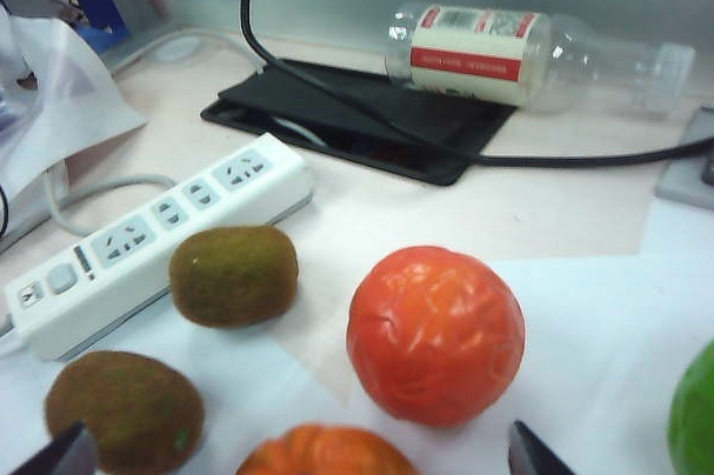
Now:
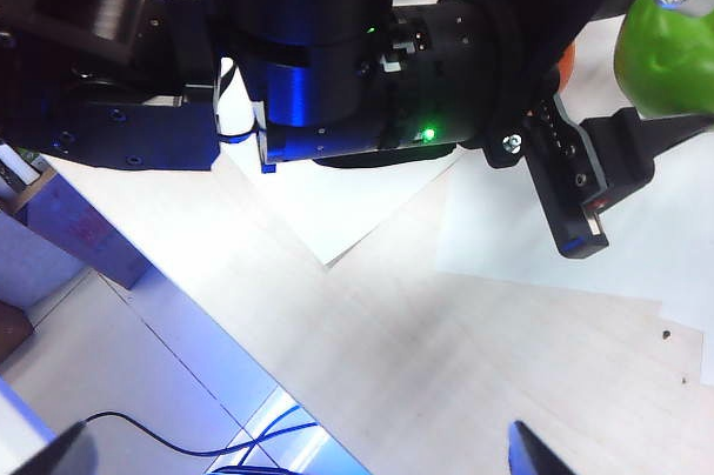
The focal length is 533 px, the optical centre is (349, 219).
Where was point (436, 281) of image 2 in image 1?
out of view
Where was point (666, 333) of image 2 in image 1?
out of view
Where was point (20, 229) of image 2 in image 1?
out of view
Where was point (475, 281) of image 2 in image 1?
out of view
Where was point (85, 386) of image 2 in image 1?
out of view
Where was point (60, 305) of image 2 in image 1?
out of view
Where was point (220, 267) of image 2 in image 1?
out of view
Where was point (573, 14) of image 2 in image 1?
moved
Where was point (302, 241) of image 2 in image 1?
out of view
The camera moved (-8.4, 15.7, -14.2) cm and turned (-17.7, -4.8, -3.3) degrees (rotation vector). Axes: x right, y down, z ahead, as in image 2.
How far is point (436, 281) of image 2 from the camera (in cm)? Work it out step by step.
In image 1: out of view, so can't triangulate
Estimated depth ≈ 32.1 cm
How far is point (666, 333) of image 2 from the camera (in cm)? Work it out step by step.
In image 1: out of view, so can't triangulate
Estimated depth ≈ 27.6 cm
